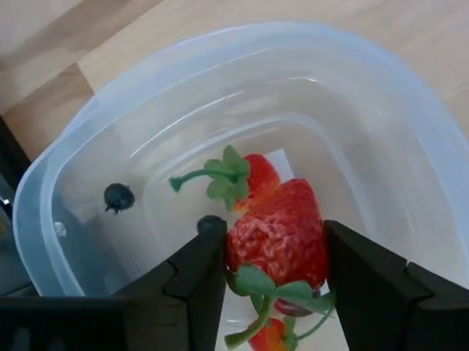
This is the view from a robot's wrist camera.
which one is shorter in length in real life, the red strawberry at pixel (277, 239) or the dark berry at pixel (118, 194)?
the dark berry
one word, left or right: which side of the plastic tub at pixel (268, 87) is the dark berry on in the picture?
left
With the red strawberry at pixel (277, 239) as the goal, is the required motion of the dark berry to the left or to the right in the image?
right
